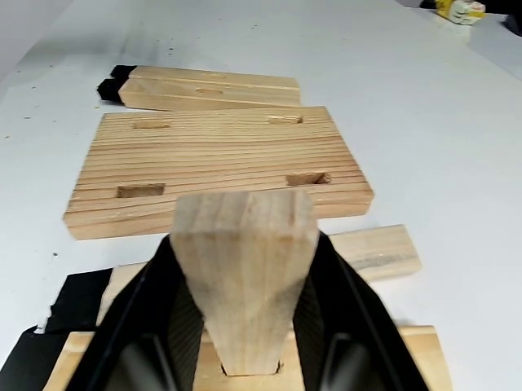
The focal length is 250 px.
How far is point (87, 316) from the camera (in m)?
0.137
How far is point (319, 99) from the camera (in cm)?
30.3
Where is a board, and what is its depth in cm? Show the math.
Location: (148, 159)
Edge pixels: (78, 178), (351, 154)
Size in pixels = √((351 - 78)² + (178 - 154)²) = 274 px
Physical size ≈ 21.8 cm
Depth = focal length · physical size / size in pixels = 250 · 21.8 / 274 = 19.9 cm
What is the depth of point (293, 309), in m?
0.074
